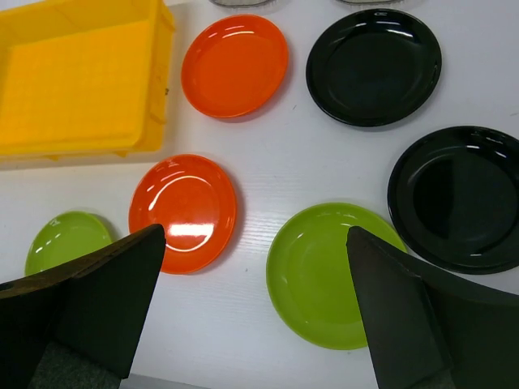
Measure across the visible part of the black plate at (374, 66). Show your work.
True size ≈ 14.9 cm
Edge pixels: (306, 68), (440, 68)
Size in the image = 440 - 306 = 134 px
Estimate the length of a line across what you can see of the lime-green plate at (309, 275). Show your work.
True size ≈ 15.1 cm
Edge pixels: (302, 337), (355, 206)
Size in the image = √((355 - 302)² + (337 - 206)²) = 141 px
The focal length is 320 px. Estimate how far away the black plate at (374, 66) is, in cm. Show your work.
Distance from the camera = focal length × true size / size in the image = 320 × 14.9 / 134 = 35.6 cm
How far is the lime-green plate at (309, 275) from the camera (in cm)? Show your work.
Distance from the camera = focal length × true size / size in the image = 320 × 15.1 / 141 = 34.3 cm
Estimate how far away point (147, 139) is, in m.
0.405
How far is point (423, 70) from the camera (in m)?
0.356
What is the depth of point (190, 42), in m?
0.465
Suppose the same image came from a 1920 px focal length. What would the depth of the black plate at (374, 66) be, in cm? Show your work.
Distance from the camera = focal length × true size / size in the image = 1920 × 14.9 / 134 = 213.5 cm
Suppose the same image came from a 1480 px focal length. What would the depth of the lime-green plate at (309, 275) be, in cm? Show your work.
Distance from the camera = focal length × true size / size in the image = 1480 × 15.1 / 141 = 158.5 cm
